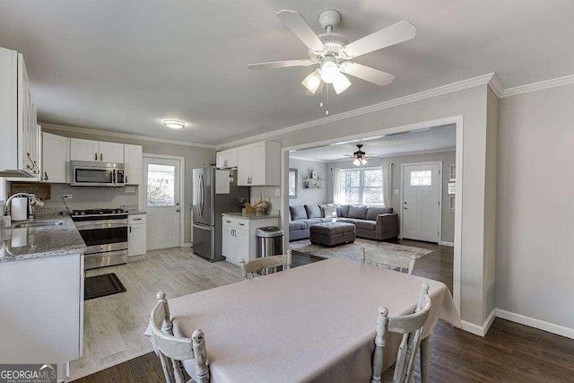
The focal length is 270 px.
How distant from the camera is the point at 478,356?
2188 millimetres

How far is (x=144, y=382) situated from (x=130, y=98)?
9.45 ft

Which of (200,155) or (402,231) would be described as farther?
(402,231)

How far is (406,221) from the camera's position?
289 inches

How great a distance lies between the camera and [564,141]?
8.25 ft

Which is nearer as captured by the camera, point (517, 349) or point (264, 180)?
point (517, 349)

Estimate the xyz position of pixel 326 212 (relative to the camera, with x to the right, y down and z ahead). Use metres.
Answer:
(1.20, 0.63, 8.30)

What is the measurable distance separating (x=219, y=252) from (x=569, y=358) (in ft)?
14.7

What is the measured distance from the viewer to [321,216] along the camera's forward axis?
8086 mm

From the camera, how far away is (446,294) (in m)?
1.67

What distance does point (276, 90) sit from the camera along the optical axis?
2.91m

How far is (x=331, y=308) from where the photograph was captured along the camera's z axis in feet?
4.45

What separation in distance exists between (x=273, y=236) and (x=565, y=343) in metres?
3.35

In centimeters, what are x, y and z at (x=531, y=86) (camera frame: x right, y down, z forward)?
(238, -102, 263)

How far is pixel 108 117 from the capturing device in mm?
4039

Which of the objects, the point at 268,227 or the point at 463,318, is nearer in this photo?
the point at 463,318

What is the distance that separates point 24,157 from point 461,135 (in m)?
3.57

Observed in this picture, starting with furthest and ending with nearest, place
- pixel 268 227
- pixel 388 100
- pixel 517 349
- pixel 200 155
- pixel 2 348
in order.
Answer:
pixel 200 155, pixel 268 227, pixel 388 100, pixel 517 349, pixel 2 348

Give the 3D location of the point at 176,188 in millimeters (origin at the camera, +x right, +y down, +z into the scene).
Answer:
(-2422, -59, 5914)

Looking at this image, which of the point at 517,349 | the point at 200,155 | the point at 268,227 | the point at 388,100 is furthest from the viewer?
the point at 200,155

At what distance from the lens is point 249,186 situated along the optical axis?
5145 mm

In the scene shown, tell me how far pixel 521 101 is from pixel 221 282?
4.11 metres

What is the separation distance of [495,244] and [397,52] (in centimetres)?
228
